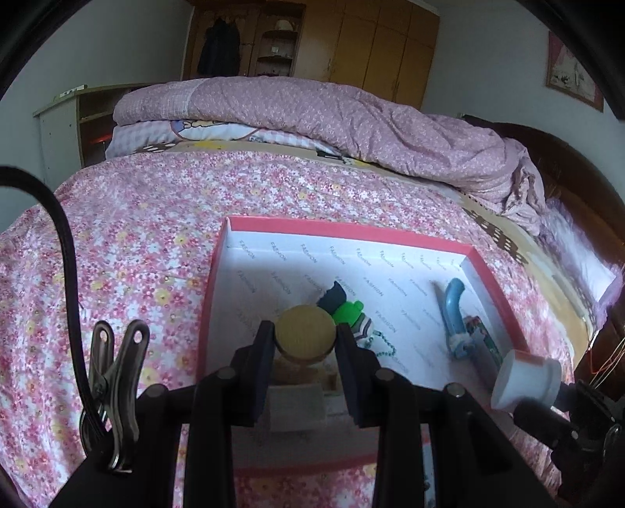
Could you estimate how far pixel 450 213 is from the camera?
40.2cm

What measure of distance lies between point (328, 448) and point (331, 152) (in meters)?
0.695

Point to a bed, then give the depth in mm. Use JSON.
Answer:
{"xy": [156, 219], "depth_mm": 211}

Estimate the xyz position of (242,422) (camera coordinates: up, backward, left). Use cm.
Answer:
(-5.1, -6.5, 2.0)

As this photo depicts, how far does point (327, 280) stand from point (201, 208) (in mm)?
166

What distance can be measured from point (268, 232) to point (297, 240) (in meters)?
0.027

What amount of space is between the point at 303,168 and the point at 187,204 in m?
0.231

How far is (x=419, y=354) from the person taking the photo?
0.541 ft

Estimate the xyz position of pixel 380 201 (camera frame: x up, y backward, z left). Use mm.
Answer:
(110, -375, -131)

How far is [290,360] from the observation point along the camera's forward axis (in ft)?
0.354

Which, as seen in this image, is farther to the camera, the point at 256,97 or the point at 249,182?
the point at 256,97

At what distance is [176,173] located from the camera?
0.315 m

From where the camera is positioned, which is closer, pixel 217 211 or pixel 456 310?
pixel 456 310

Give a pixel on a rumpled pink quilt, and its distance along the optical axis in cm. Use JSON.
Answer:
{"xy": [352, 117], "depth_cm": 60.1}

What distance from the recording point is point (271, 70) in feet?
7.270

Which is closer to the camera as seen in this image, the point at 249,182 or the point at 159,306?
the point at 159,306

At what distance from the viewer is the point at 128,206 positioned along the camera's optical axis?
8.51 inches

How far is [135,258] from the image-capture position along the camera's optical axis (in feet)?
0.559

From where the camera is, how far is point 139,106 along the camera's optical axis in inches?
18.52

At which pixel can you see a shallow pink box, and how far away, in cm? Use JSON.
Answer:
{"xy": [352, 229], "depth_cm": 20.8}
